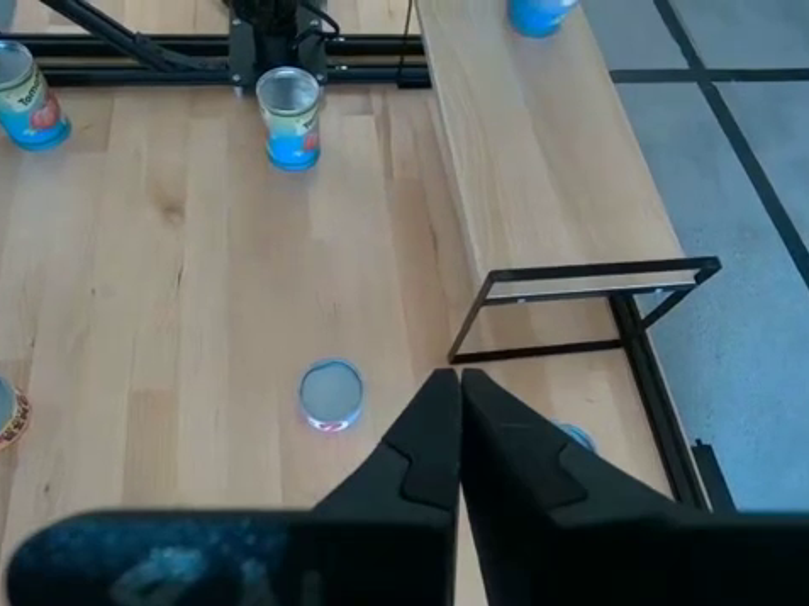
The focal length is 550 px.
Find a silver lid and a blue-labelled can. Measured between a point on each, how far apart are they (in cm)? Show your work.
Silver lid: at (287, 87), depth ≈ 60.5 cm
Blue-labelled can: at (5, 77), depth ≈ 57.3 cm
Gap in the image plane ≈ 29.3 cm
Depth gap = 60.5 − 57.3 = 3.2 cm
Distance = √(gap in the image plane² + depth gap²) = √(29.3² + 3.2²) = 29.5 cm
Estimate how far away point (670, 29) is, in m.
2.20
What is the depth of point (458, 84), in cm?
56.5
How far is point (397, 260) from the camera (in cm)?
63.6
